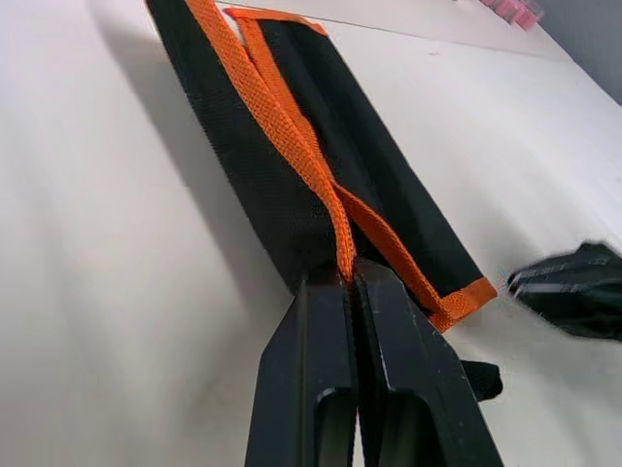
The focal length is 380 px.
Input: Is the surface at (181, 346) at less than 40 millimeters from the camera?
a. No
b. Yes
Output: a
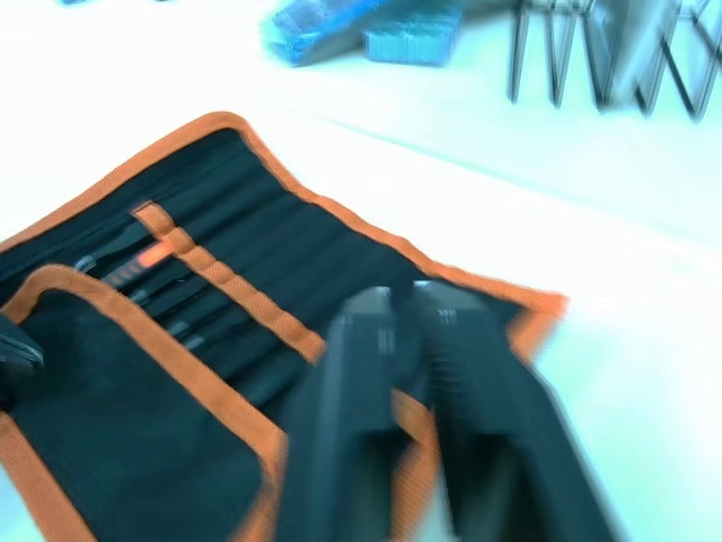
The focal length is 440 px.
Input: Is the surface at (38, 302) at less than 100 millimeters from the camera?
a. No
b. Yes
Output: a
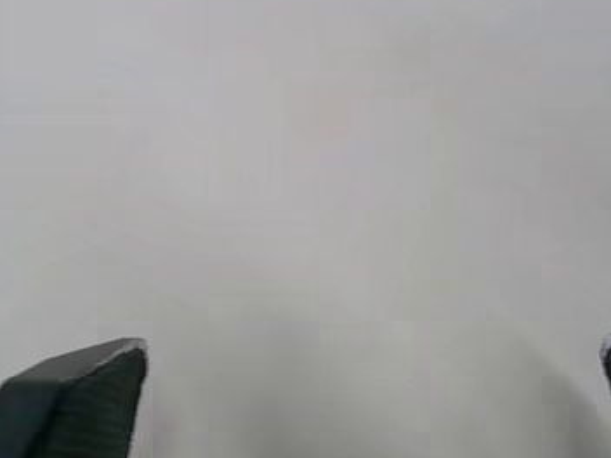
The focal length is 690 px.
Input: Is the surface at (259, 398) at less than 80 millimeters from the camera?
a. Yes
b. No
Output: b
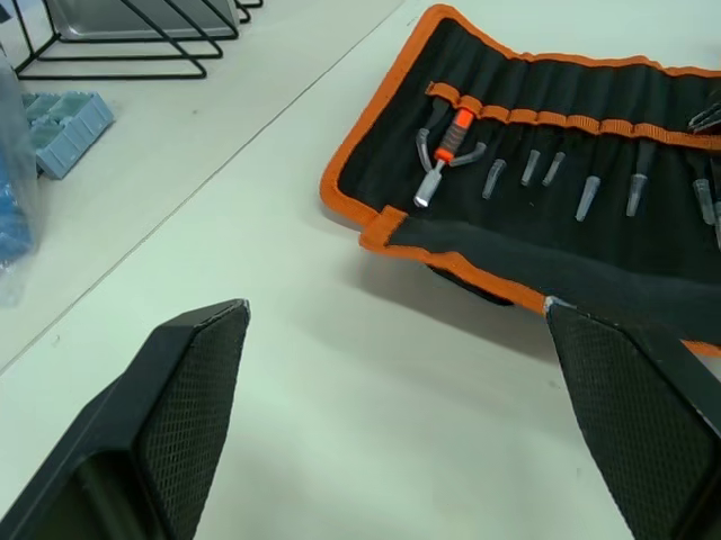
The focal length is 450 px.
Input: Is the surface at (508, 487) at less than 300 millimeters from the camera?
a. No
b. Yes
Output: b
